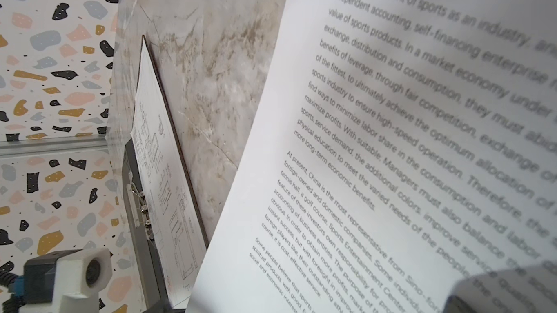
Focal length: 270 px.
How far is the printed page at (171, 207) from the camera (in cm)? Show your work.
True size: about 28.1 cm
Endpoints: (138, 78), (192, 289)
Size in pixels = sqrt((192 - 138)^2 + (289 - 78)^2) = 218 px
Distance = focal length * true size / size in pixels = 270 * 28.1 / 218 = 34.8 cm
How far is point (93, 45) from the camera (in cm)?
56.2
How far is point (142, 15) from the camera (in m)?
0.354
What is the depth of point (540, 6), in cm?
6.9
